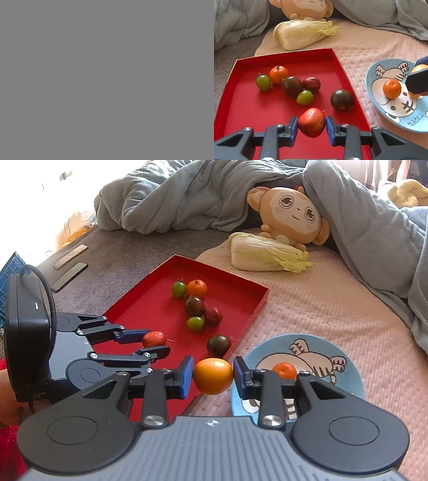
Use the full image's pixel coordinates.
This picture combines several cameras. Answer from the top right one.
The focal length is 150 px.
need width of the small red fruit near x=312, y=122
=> 3.0 centimetres
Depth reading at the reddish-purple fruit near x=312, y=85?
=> 26.5 centimetres
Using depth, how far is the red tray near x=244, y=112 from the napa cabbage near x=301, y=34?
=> 24.6 centimetres
